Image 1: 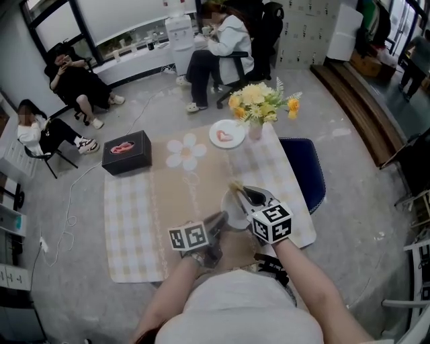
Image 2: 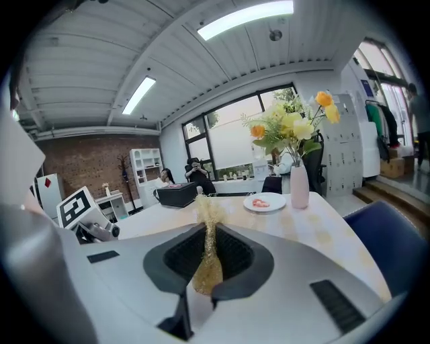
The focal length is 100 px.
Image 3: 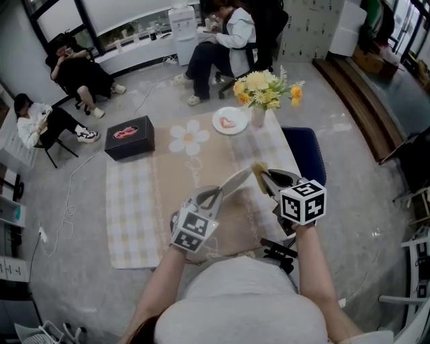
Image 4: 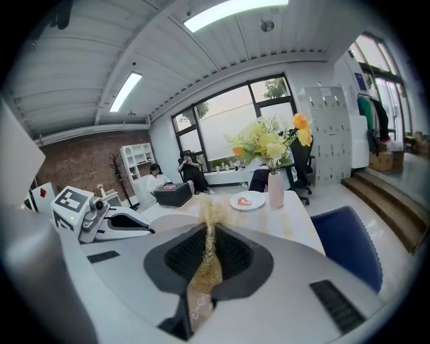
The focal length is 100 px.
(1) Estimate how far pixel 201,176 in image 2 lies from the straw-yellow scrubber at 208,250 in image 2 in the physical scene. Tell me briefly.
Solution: 2.35 metres or so.
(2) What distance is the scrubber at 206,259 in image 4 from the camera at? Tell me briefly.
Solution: Its depth is about 0.09 metres.
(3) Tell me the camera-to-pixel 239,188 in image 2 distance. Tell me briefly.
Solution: About 2.53 metres.
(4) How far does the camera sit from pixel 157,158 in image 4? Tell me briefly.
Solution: About 3.48 metres.
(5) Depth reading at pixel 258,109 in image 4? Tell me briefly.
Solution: Around 2.12 metres.
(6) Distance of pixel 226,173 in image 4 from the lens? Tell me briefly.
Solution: It's about 2.69 metres away.
